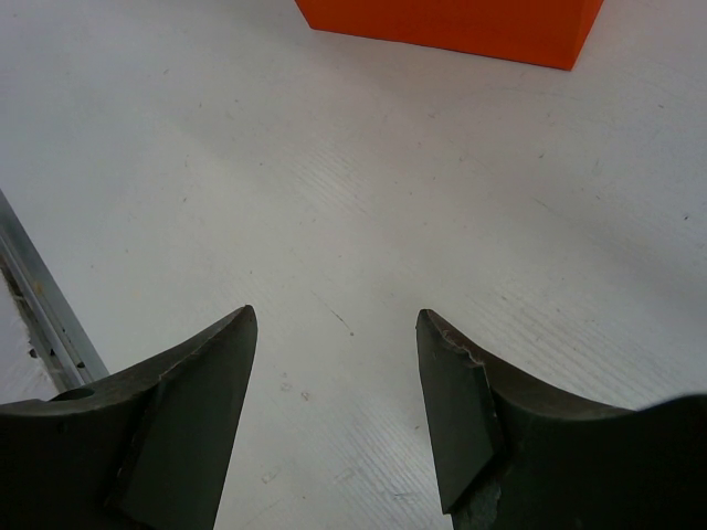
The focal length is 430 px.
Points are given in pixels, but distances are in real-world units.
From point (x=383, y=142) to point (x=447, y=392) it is 230 millimetres.
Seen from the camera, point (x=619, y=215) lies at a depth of 237 millimetres.
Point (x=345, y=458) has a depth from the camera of 251 millimetres.
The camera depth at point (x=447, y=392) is 105 millimetres.
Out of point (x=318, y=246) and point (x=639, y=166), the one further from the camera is point (x=318, y=246).
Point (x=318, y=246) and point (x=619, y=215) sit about 181 millimetres from each other.
